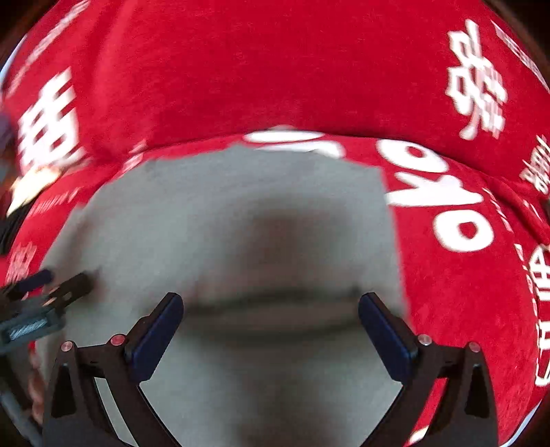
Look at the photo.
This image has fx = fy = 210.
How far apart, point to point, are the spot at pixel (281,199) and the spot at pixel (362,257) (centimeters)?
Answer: 8.9 centimeters
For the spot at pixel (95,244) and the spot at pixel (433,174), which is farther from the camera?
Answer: the spot at pixel (433,174)
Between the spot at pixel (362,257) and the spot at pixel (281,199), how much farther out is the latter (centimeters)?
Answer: 4.2 centimeters
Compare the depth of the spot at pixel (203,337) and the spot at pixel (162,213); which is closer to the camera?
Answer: the spot at pixel (203,337)
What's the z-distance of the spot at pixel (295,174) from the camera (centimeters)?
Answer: 21.1 centimeters
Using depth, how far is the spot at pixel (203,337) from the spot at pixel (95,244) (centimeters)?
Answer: 18.1 centimeters
